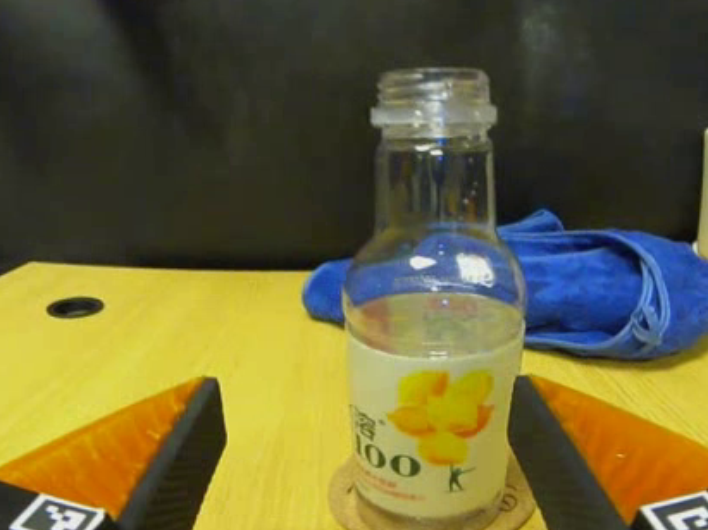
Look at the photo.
<question>How far apart are the surface at <109, 324> and the round coaster near <433, 527> in real space, point to point? Tell me briefly.</question>
<answer>Roughly 0.325 m in a straight line.</answer>
<question>Could you estimate how far the surface at <104, 523> is from the camera? Answer in a sentence.</question>
<answer>It's 0.082 m away.</answer>
<question>Find the distance between the round coaster near <433, 527> and the camera. Tell me briefly.</question>
<answer>About 0.180 m.</answer>
<question>Taking 0.4 m as the threshold, is the surface at <300, 444> beyond it from the camera? Return a boolean.</question>
<answer>False</answer>
